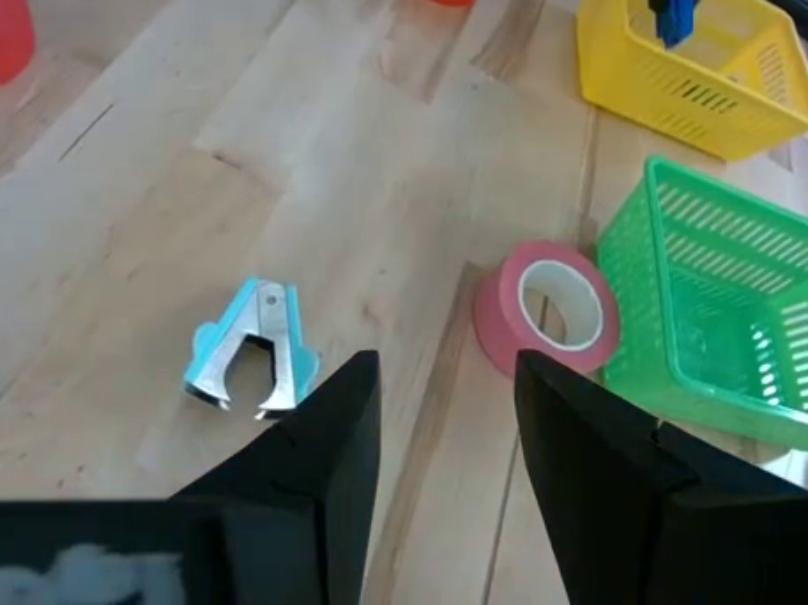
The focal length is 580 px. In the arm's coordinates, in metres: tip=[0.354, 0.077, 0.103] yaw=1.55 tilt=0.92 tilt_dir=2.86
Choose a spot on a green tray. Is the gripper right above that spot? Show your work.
Green tray: pixel (761, 354)
Where the gripper would land: (332, 489)
Offset right in the picture ~ 0.237 m
Offset up in the picture ~ 0.086 m
Picture right, in the arm's axes = (cos(yaw), sin(yaw)) = (cos(1.55), sin(1.55)) = (0.021, 1.000)
Picture up, in the arm's axes = (-sin(yaw), cos(yaw)) = (-1.000, 0.021)
Move = offset right * picture right + offset up * picture up = 0.237 * (0.021, 1.000) + 0.086 * (-1.000, 0.021) = (-0.081, 0.239) m
Goal = tip + move = (0.354, 0.077) + (-0.081, 0.239) = (0.273, 0.316) m
Length of the move = sqrt((-0.081)**2 + 0.239**2) = 0.252 m
Lined up (within 0.02 m)? 0.252 >= 0.02, so no
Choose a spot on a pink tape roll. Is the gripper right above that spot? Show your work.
Pink tape roll: pixel (545, 268)
Where the gripper would land: (332, 489)
Offset right in the picture ~ 0.087 m
Offset up in the picture ~ 0.098 m
Picture right, in the arm's axes = (cos(yaw), sin(yaw)) = (cos(1.55), sin(1.55)) = (0.021, 1.000)
Picture up, in the arm's axes = (-sin(yaw), cos(yaw)) = (-1.000, 0.021)
Move = offset right * picture right + offset up * picture up = 0.087 * (0.021, 1.000) + 0.098 * (-1.000, 0.021) = (-0.096, 0.089) m
Goal = tip + move = (0.354, 0.077) + (-0.096, 0.089) = (0.258, 0.166) m
Length of the move = sqrt((-0.096)**2 + 0.089**2) = 0.131 m
Lined up (within 0.02 m)? 0.131 >= 0.02, so no
